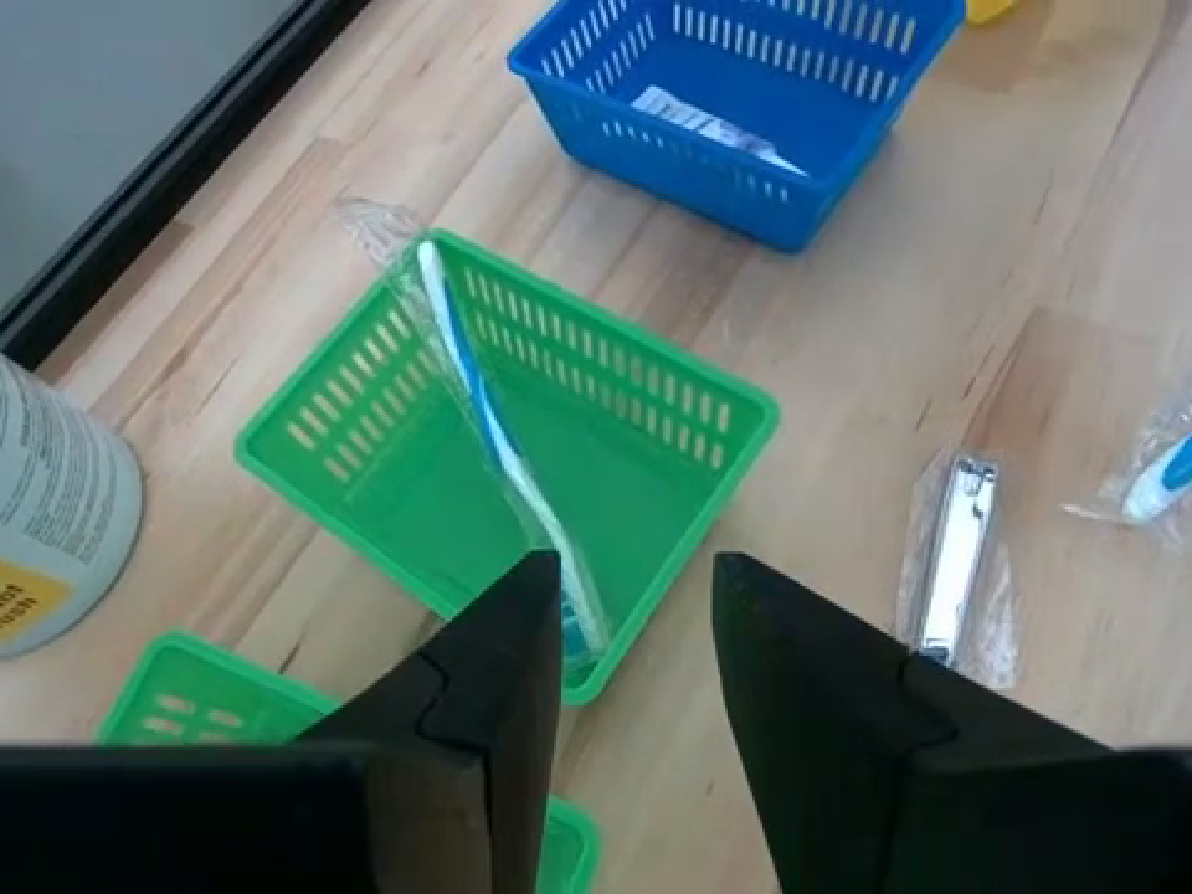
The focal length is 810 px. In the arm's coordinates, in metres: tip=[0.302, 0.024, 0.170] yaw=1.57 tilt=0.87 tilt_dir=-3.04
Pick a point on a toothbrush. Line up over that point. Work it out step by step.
Toothbrush: at (1170, 475)
Spot straight below the gripper: (665, 776)
Offset right in the image ~ 0.177 m
Offset up in the image ~ 0.091 m
Image right, in the arm's axes = (cos(yaw), sin(yaw)) = (cos(1.57), sin(1.57)) = (0.001, 1.000)
Image up, in the arm's axes = (-sin(yaw), cos(yaw)) = (-1.000, 0.001)
Move = offset right * image right + offset up * image up = 0.177 * (0.001, 1.000) + 0.091 * (-1.000, 0.001) = (-0.091, 0.177) m
Goal = tip + move = (0.302, 0.024) + (-0.091, 0.177) = (0.211, 0.201) m
Distance to move = sqrt((-0.091)**2 + 0.177**2) = 0.199 m
Already lined up (within 0.02 m)? 0.199 >= 0.02, so no
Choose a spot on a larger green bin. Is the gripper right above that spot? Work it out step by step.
Larger green bin: at (641, 430)
Spot straight below the gripper: (665, 776)
Offset right in the image ~ -0.002 m
Offset up in the image ~ 0.121 m
Image right, in the arm's axes = (cos(yaw), sin(yaw)) = (cos(1.57), sin(1.57)) = (0.001, 1.000)
Image up, in the arm's axes = (-sin(yaw), cos(yaw)) = (-1.000, 0.001)
Move = offset right * image right + offset up * image up = -0.002 * (0.001, 1.000) + 0.121 * (-1.000, 0.001) = (-0.121, -0.002) m
Goal = tip + move = (0.302, 0.024) + (-0.121, -0.002) = (0.181, 0.022) m
Distance to move = sqrt((-0.121)**2 + (-0.002)**2) = 0.121 m
Lined up (within 0.02 m)? 0.121 >= 0.02, so no
